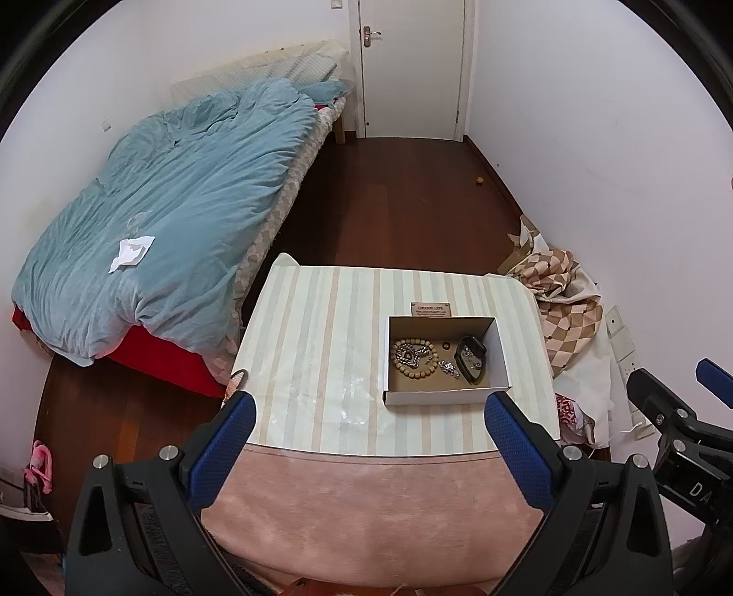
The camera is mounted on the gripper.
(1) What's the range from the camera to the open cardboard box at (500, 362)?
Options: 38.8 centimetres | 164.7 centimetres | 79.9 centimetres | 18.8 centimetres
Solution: 38.8 centimetres
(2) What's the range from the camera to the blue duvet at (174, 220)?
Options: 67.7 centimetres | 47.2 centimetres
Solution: 47.2 centimetres
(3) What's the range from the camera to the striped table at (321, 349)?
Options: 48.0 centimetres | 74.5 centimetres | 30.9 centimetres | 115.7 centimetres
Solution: 48.0 centimetres
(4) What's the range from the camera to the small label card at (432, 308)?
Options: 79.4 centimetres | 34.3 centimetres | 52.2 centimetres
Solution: 52.2 centimetres
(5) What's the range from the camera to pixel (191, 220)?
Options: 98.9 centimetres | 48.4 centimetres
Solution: 48.4 centimetres
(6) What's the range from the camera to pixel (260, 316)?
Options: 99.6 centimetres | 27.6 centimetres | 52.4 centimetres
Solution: 52.4 centimetres
